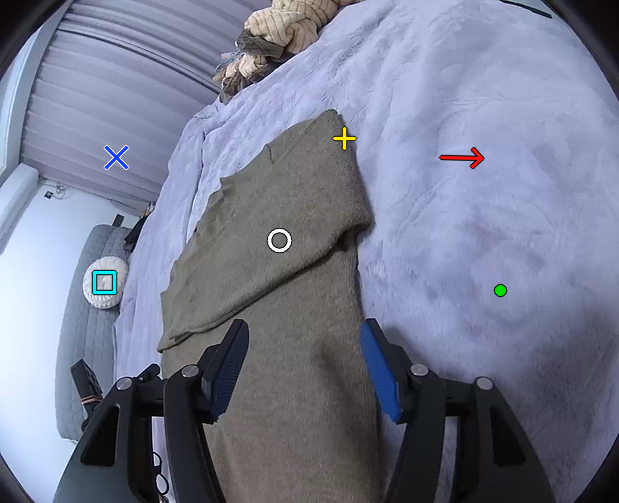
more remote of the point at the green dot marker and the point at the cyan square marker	the point at the cyan square marker
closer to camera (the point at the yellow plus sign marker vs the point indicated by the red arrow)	the point indicated by the red arrow
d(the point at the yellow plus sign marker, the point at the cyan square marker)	1572 mm
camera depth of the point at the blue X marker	1476 mm
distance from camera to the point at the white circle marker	227 mm
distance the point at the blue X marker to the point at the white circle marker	2251 mm
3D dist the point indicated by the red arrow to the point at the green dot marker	78 mm
